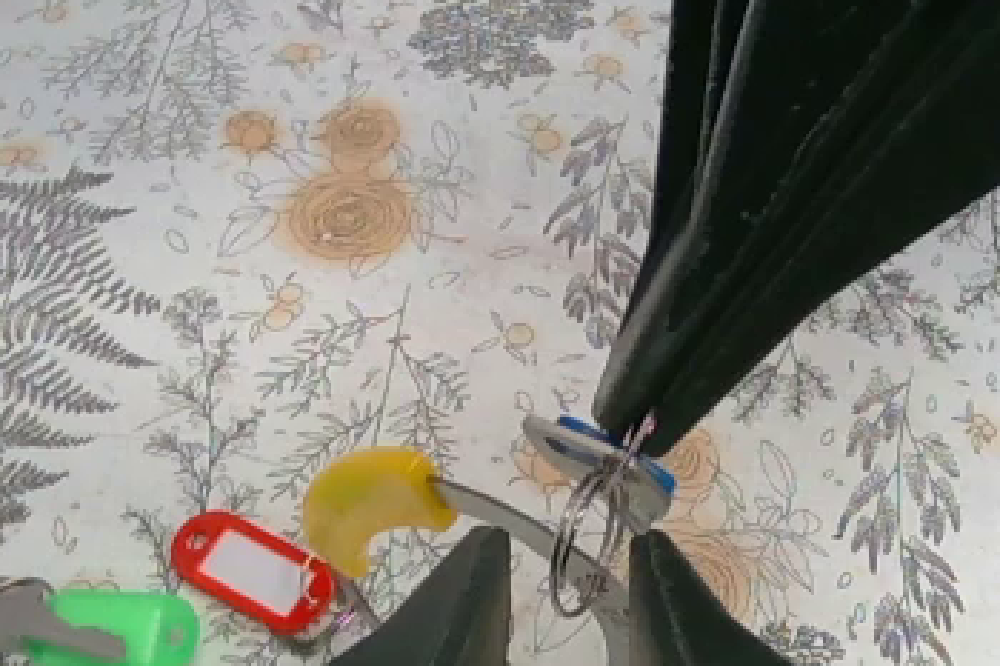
Query: So if the red tag at (224, 553) were to go to where the bright green tag at (161, 630) is, what's that move in the camera's left/right, up/down and forward/back? Measure in meters.
Result: 0.010m to the left, 0.017m down, 0.020m back
Query: With the gripper camera view in mind, would the red tag at (224, 553) be narrower than 0.05m?
(A) No
(B) Yes
Result: (B)
